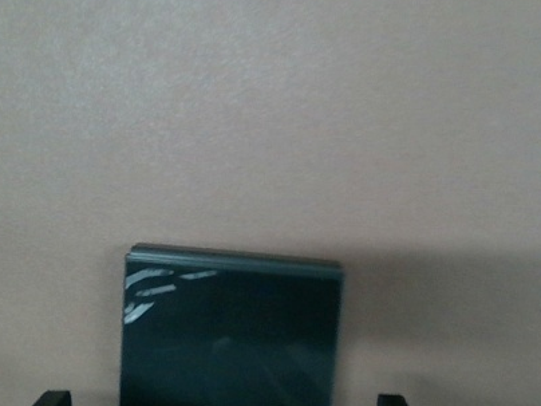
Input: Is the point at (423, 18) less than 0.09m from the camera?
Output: no
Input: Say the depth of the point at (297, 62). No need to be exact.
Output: The point at (297, 62) lies at roughly 0.18m from the camera.
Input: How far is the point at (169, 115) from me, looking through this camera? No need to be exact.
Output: The point at (169, 115) lies at roughly 0.18m from the camera.
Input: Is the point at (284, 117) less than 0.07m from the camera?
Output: no
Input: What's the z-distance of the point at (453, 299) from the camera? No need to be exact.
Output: From the viewpoint of this photo, the point at (453, 299) is 0.18m away.
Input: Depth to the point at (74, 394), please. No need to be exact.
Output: The distance from the camera to the point at (74, 394) is 0.19m.
